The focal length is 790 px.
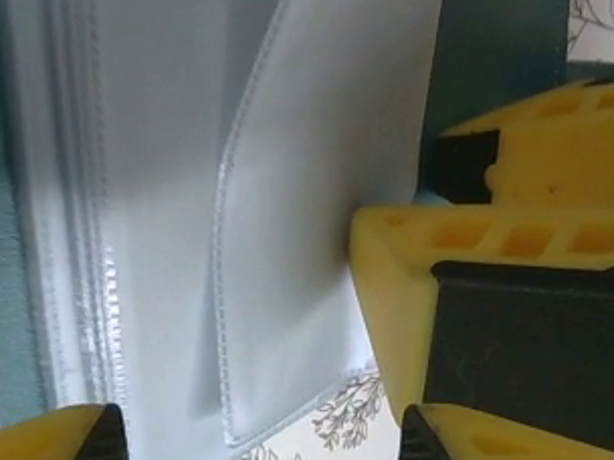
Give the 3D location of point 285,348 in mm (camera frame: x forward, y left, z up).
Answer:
(161, 4, -23)

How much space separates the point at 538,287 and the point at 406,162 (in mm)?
62

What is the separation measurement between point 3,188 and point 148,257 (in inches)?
1.07

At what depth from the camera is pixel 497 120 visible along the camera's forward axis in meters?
0.178

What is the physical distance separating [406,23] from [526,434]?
96 millimetres

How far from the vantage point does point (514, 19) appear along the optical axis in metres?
0.192

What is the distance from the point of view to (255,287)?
5.83 inches

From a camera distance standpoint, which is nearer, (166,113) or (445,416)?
(445,416)

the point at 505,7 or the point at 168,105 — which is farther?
the point at 505,7

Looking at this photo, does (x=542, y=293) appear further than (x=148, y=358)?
No

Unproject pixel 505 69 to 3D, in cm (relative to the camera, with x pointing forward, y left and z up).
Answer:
(19.6, -4.9, 4.0)

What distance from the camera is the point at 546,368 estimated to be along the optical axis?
0.118m

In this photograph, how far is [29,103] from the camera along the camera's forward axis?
10.6cm

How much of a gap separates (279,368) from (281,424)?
17 millimetres

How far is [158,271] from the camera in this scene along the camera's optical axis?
0.130 m

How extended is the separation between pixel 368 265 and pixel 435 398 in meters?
0.028

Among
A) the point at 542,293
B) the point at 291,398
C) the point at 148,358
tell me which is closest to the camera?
the point at 542,293

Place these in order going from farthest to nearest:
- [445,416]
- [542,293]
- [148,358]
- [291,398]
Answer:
[291,398], [148,358], [542,293], [445,416]

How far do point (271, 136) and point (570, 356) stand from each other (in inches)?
2.34

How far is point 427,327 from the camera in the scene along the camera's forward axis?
4.99 inches

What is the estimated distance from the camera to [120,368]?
0.432ft

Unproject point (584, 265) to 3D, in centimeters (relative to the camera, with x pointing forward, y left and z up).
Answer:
(11.4, -3.9, -0.5)

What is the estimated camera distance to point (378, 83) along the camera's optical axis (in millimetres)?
155
